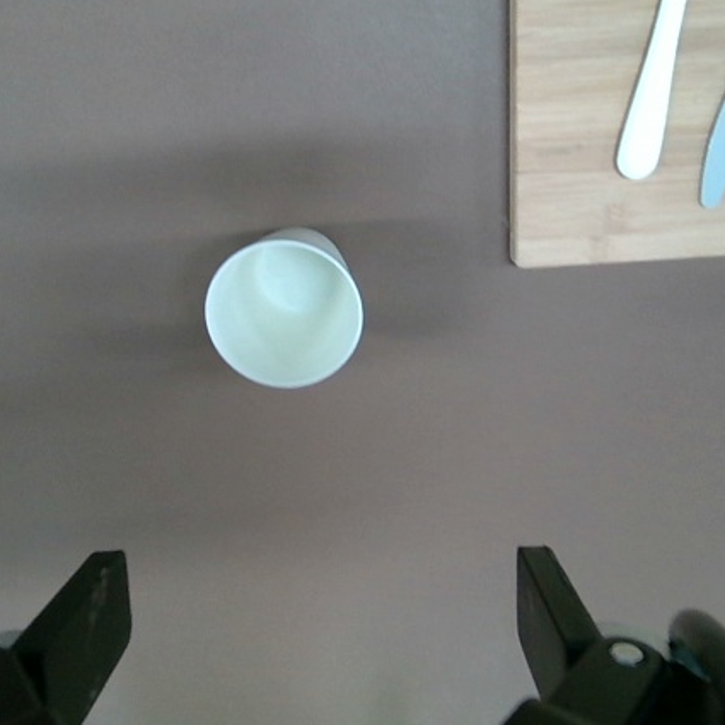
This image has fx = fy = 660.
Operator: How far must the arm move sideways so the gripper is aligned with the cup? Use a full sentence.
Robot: The sideways correction needed to align the end effector with the cup is 3.6 centimetres left.
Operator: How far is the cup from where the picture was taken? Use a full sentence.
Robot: The cup has a depth from the camera of 39.7 centimetres.
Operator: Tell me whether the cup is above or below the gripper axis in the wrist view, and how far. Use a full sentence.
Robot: Viewed through the wrist-mounted camera, the cup is displaced vertically from the gripper's boresight by 4.4 centimetres up.
